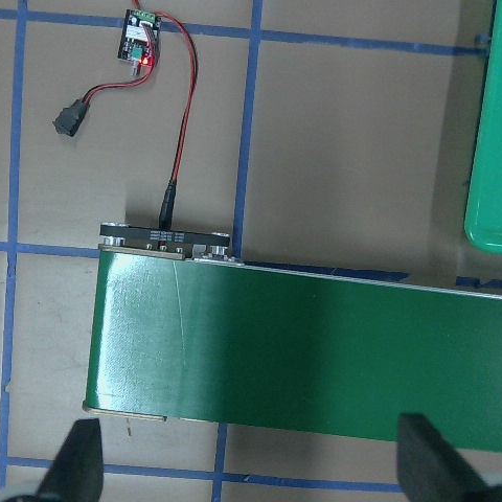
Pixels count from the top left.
From the hand's current position, the long dark green conveyor belt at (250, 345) is to the right.
The axial distance from the jaws to the long dark green conveyor belt is 28.7 cm.
